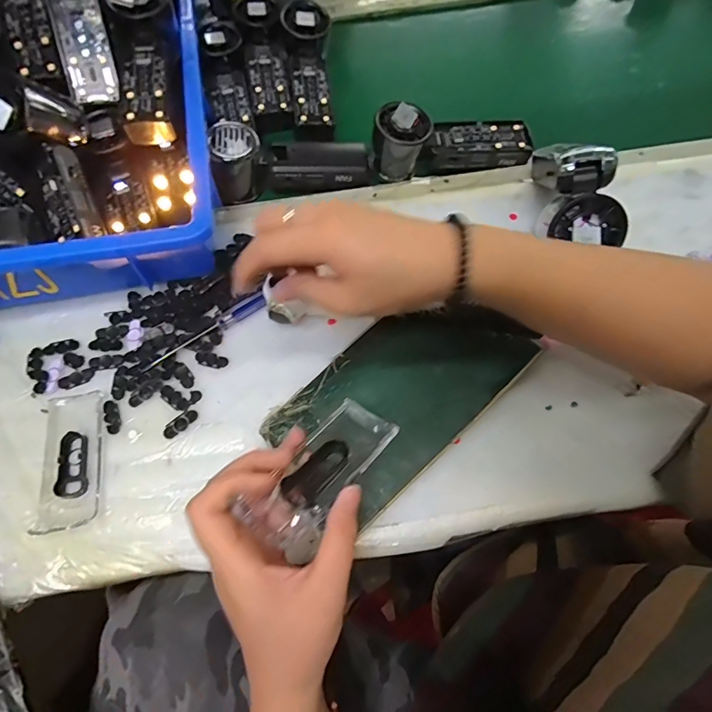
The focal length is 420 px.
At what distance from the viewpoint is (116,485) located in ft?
1.032

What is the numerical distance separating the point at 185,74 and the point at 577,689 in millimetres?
567

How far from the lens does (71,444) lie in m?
0.329

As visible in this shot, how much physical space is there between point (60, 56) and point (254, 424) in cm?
38.9

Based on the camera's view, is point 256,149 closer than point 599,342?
No

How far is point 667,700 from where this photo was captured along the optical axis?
0.189 m

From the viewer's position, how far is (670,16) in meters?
0.703

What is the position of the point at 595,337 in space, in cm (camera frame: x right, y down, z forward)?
(15.3, -1.1, 27.5)

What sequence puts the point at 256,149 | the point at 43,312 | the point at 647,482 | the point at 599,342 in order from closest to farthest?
the point at 599,342, the point at 647,482, the point at 43,312, the point at 256,149

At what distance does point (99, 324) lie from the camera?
380mm

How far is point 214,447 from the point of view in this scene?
0.330 m

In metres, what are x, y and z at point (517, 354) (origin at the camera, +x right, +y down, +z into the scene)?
(0.125, 0.000, 0.331)

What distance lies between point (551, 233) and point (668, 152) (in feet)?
0.751

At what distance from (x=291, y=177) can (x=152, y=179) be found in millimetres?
133

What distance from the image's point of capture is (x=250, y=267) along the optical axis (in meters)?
0.248

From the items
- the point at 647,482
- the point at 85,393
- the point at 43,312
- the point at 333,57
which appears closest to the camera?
the point at 647,482

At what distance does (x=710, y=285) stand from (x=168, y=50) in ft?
1.611

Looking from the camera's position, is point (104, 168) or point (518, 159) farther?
point (518, 159)

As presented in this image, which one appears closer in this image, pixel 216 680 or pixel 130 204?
pixel 216 680

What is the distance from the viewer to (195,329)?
0.375 meters

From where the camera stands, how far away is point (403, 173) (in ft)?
1.519

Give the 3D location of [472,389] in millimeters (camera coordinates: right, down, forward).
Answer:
(89, 26, 326)

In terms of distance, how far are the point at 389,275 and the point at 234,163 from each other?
274 mm
